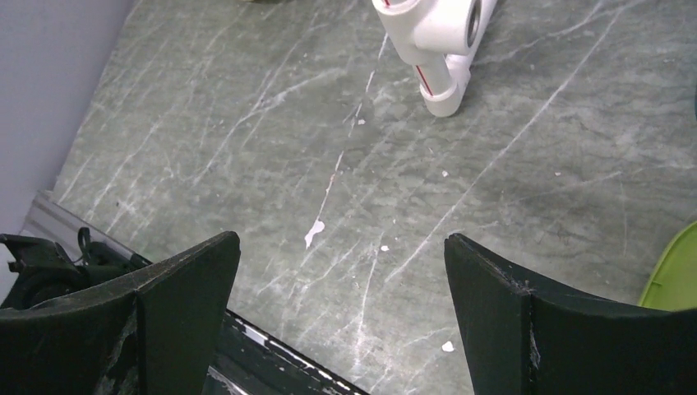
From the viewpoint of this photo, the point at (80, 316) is 6.5 centimetres away.
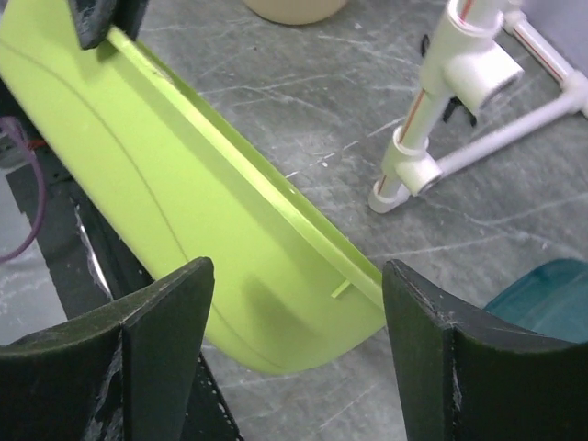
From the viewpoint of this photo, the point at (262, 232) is 17.5 centimetres away.
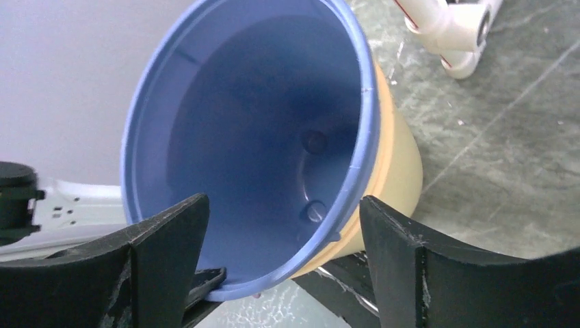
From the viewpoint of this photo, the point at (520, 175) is 34.3 centimetres away.
